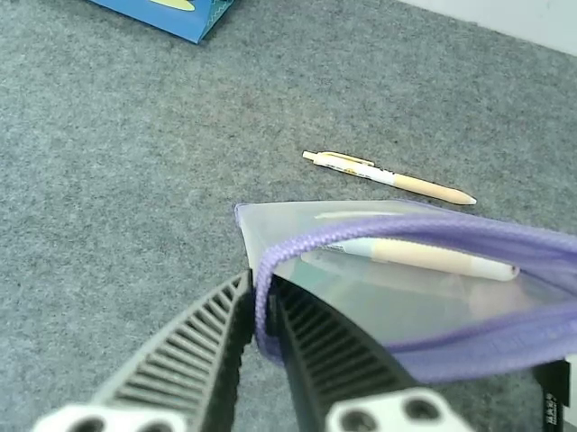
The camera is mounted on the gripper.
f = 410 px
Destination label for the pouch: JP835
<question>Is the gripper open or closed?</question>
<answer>The gripper is closed, with its fingers pinching an edge.</answer>
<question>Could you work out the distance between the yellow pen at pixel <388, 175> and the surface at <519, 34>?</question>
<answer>Approximately 234 millimetres.</answer>
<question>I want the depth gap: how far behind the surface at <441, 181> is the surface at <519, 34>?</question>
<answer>The surface at <519, 34> is farther by 76 millimetres.</answer>
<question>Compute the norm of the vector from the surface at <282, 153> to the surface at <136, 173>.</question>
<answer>approx 118 millimetres</answer>
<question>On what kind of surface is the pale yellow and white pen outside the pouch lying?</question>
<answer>On a grey, felt-like surface</answer>
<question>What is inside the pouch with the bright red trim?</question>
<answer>The pouch has purple trim rather than red, and a pale, pen-like object is visible inside it.</answer>
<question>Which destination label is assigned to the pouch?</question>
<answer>The pouch is assigned the destination label JP835.</answer>
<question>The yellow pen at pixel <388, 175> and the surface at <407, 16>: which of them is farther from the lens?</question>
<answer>My answer is the surface at <407, 16>.</answer>
